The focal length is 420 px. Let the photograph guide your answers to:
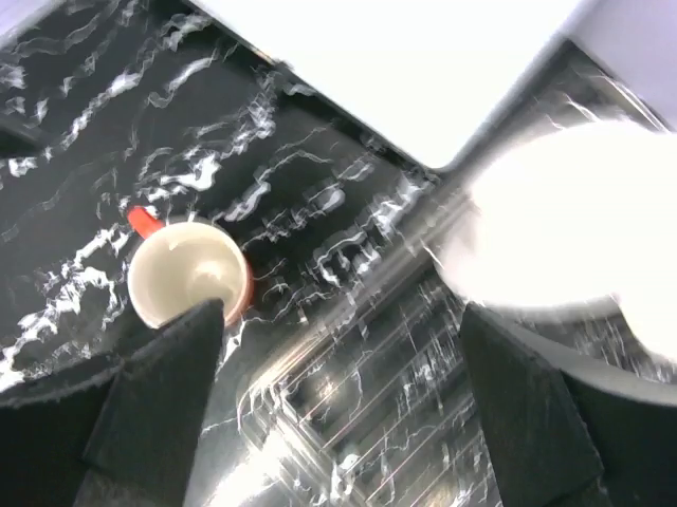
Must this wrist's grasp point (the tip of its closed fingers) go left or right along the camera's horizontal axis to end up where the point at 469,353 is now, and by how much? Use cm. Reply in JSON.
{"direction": "right", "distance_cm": 4.4}

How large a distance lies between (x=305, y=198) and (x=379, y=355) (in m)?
0.171

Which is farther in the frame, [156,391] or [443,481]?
[443,481]

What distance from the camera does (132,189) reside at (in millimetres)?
400

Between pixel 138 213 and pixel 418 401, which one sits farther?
pixel 418 401

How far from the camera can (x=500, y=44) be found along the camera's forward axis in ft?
1.207

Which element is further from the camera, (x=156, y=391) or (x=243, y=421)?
(x=243, y=421)

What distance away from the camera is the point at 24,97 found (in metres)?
0.404

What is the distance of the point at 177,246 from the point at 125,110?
0.612ft

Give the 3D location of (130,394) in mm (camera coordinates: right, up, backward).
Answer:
(-45, -29, -86)

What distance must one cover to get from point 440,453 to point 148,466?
0.354 m

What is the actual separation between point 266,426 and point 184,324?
29.5 centimetres

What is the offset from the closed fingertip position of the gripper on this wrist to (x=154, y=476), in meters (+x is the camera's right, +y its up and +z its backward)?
(-0.043, -0.033, 0.052)

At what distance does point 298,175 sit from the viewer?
0.418 metres

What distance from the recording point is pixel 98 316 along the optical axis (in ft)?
1.247

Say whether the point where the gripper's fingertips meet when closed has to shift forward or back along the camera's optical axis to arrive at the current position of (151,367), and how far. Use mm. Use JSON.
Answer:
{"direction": "back", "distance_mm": 54}

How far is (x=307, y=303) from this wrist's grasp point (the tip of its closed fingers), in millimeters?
254

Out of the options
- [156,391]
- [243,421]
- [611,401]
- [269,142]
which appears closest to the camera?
[611,401]

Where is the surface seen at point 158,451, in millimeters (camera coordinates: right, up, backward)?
(-44, -47, -99)

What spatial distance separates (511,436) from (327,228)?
32.3 centimetres

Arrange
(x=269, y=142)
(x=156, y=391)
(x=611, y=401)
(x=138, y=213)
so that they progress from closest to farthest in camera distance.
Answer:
(x=611, y=401) < (x=156, y=391) < (x=138, y=213) < (x=269, y=142)

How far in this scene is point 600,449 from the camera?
0.068 metres

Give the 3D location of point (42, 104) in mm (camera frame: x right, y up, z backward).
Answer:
(-296, 152, -405)

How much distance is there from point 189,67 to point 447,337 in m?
0.380

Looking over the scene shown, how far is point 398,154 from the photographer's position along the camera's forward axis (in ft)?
1.415

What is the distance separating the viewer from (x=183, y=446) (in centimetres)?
11.4

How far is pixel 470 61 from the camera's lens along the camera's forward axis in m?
0.377
